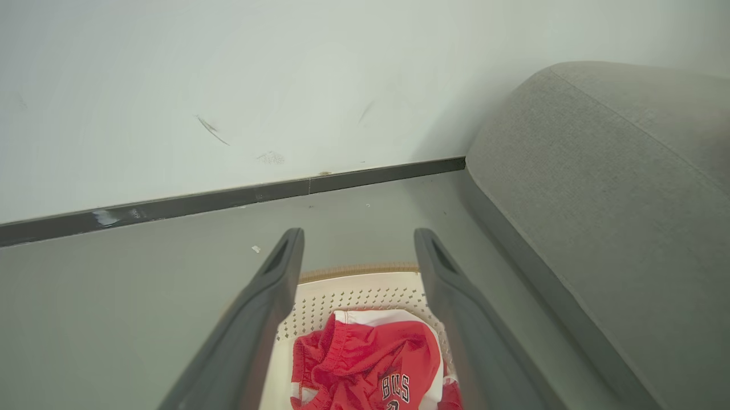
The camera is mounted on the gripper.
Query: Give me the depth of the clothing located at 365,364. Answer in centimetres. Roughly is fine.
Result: 32
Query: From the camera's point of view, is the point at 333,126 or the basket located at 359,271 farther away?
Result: point at 333,126
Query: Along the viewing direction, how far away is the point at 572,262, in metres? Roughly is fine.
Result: 0.39
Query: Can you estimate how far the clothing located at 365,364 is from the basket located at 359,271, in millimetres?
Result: 116
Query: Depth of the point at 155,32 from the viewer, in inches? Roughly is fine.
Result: 11
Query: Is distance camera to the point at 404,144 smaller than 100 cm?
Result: yes
